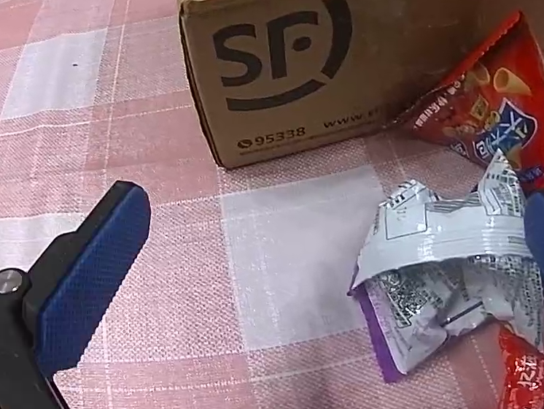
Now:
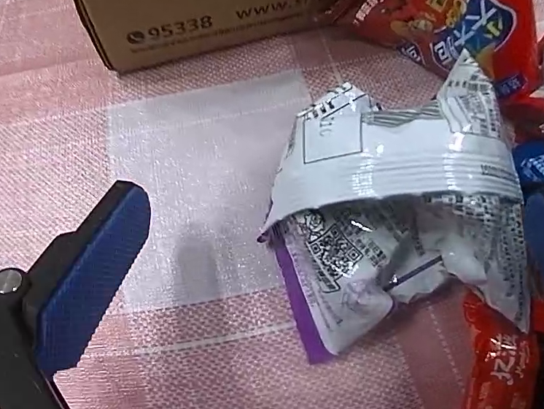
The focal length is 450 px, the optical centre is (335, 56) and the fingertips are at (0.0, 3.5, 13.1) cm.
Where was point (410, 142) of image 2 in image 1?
[460, 222]
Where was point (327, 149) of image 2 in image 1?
[402, 229]
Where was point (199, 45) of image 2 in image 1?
[293, 147]
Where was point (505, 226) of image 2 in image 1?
[527, 277]
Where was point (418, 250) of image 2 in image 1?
[465, 297]
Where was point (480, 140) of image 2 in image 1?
[507, 219]
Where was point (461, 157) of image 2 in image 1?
[494, 231]
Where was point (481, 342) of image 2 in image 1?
[511, 361]
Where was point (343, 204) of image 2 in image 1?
[413, 266]
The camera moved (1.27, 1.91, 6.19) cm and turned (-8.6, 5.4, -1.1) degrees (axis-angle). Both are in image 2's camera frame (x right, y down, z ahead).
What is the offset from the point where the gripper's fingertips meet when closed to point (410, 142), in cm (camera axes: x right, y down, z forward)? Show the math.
Match in image 1: (460, 222)
Lens distortion: too large to triangulate
Depth ≈ 13.0 cm
Right of the camera = (x - centre x) × depth / focal length = (410 - 335) × 13.0 / 450 = 2.2 cm
Down from the camera = (y - centre y) × depth / focal length = (142 - 56) × 13.0 / 450 = 2.5 cm
Offset = (right, down, depth) - fingertips = (2.2, 2.5, 13.0) - (0.0, 3.5, 13.1) = (2.2, -1.0, -0.1) cm
Between the fingers? maybe
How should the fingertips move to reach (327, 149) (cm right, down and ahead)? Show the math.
Match in image 1: (402, 229)
Lens distortion: too large to triangulate
Depth ≈ 13.4 cm
Right of the camera = (x - centre x) × depth / focal length = (327 - 335) × 13.4 / 450 = -0.2 cm
Down from the camera = (y - centre y) × depth / focal length = (149 - 56) × 13.4 / 450 = 2.8 cm
Offset = (right, down, depth) - fingertips = (-0.2, 2.8, 13.4) - (0.0, 3.5, 13.1) = (-0.2, -0.7, 0.3) cm
Between the fingers? maybe
